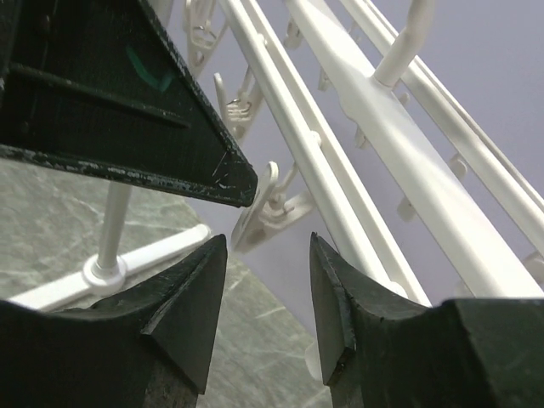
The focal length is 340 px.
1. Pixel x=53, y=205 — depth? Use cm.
53.8
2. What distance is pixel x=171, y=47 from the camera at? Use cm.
10.8
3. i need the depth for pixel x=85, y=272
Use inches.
18.1
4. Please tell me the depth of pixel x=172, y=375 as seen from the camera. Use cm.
7.9
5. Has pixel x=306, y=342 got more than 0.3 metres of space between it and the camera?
Yes.
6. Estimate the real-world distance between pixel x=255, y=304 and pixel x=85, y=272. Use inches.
10.5
